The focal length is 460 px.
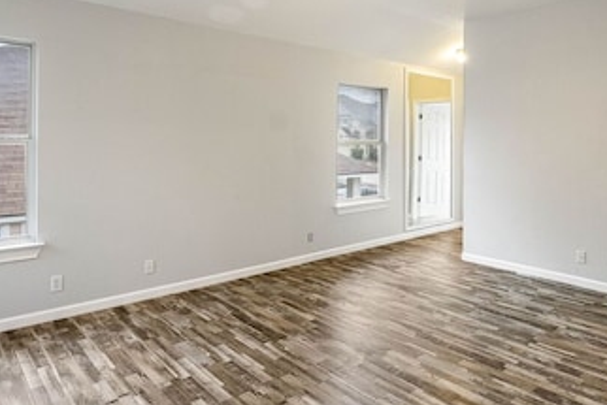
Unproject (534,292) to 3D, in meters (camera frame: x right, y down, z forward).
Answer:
(2.14, 0.81, 4.09)

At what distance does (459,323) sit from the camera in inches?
139

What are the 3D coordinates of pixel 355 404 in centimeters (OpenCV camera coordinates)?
(30, 105, 257)

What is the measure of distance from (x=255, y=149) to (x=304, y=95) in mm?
893

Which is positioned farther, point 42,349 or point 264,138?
point 264,138

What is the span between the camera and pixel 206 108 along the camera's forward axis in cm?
454

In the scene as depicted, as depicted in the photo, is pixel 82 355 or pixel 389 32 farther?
pixel 389 32

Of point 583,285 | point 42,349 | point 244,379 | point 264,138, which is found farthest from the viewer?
point 264,138

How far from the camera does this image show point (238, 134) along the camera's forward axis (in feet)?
15.7

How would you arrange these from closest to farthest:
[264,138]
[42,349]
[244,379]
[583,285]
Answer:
1. [244,379]
2. [42,349]
3. [583,285]
4. [264,138]

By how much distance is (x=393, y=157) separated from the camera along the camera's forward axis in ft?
20.3

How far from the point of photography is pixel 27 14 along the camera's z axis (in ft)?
11.8

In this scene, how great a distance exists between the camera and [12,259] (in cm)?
377

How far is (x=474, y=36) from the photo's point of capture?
4.73 m

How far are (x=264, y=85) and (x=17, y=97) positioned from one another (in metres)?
2.15

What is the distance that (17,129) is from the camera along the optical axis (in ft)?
12.4

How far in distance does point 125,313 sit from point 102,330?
1.10 feet

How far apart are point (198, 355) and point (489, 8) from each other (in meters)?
4.05

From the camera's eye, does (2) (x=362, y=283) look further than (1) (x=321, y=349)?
Yes

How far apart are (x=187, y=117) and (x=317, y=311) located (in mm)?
2145

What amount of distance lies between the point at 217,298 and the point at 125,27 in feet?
8.19

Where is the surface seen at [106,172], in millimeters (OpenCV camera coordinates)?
(-1603, -288, 4094)

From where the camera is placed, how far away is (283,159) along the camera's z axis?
5164 mm
